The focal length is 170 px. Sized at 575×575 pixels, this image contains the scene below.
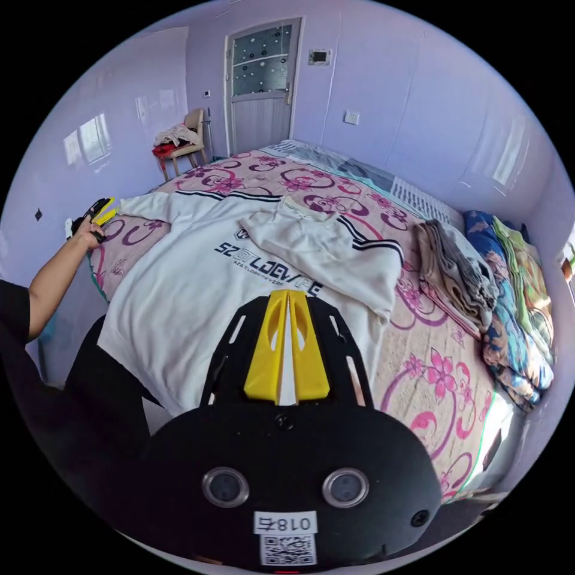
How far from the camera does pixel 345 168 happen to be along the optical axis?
2.504 feet

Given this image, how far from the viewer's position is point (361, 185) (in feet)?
2.028

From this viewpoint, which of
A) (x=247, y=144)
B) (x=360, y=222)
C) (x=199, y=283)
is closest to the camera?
(x=199, y=283)

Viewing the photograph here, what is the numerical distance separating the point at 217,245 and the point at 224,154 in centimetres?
185.5

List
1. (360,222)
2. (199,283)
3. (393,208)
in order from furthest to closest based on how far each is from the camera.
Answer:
(393,208), (360,222), (199,283)

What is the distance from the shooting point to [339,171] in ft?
2.339

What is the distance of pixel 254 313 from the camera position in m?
0.097

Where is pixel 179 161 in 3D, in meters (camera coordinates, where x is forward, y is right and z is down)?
(1.416, -1.340, -1.600)

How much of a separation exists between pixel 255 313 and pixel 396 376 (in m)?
0.291

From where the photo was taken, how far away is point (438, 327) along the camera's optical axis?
0.305m

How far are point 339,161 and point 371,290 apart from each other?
3.200 ft

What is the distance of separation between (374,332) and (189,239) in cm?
44.4

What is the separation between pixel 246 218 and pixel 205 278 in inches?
7.66

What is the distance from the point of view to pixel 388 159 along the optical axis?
79.3 centimetres

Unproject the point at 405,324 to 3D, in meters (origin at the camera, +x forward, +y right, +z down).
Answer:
(0.301, 0.241, 0.065)

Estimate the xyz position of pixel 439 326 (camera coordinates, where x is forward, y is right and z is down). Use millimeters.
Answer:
(308, 364, 81)

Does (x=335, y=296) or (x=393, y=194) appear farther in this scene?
(x=393, y=194)

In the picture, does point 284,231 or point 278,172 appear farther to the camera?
point 278,172

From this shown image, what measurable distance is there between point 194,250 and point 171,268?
67mm

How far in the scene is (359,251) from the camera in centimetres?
34.1

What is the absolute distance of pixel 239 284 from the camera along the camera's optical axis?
0.307m

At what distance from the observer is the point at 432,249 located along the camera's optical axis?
387mm

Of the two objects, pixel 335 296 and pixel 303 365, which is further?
pixel 335 296
